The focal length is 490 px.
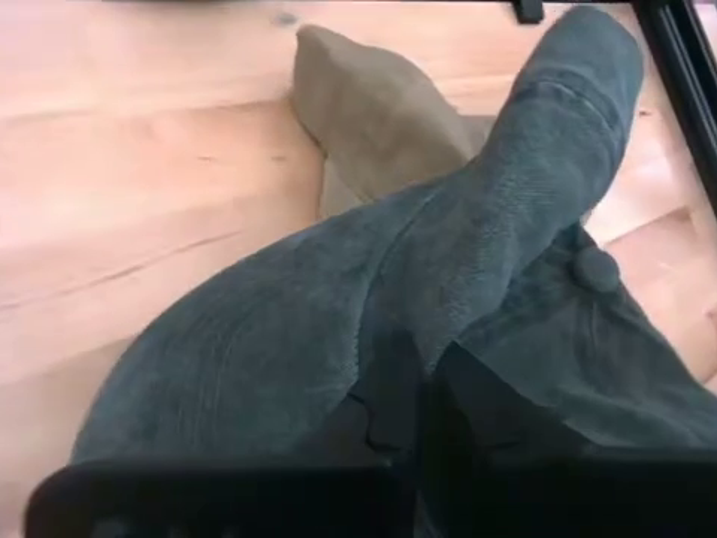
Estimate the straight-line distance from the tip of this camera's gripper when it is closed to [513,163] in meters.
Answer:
0.052

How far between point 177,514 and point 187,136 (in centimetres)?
21.3

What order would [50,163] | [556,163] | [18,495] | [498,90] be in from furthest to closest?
1. [498,90]
2. [50,163]
3. [18,495]
4. [556,163]

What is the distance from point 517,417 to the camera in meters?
0.067

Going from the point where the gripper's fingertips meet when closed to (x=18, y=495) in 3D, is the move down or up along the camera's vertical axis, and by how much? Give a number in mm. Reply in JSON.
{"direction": "down", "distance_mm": 60}

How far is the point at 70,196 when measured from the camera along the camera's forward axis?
0.645 feet

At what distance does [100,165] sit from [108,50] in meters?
0.054

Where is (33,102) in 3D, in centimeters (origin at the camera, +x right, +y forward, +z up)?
(-13.0, 19.7, 6.7)

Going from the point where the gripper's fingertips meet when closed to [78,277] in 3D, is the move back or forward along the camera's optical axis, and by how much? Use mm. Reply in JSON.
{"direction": "forward", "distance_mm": 84}

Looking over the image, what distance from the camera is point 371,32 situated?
288 millimetres

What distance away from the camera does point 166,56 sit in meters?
0.226

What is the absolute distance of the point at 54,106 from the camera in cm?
20.0

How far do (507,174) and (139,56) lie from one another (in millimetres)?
184

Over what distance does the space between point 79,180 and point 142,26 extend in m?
0.080

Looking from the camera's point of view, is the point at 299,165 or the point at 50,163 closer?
the point at 50,163

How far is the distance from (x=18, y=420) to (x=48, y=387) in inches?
0.54

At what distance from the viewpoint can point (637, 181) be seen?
1.273 feet

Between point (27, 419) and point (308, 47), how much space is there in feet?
0.621

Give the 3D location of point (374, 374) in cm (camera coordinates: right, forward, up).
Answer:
(0.3, 8.2, -1.8)

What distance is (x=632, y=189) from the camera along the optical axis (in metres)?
0.383

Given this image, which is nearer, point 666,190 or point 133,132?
point 133,132

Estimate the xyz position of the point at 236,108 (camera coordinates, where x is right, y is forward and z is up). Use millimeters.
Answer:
(-59, 237, 78)

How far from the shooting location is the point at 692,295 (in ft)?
1.286

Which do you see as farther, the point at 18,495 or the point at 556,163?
the point at 18,495

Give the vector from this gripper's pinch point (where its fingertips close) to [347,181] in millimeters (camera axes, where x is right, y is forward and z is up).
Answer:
(-19, 133, 62)

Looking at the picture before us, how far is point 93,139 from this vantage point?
8.06 inches

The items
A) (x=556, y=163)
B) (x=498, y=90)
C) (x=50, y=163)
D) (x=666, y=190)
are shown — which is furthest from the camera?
(x=666, y=190)
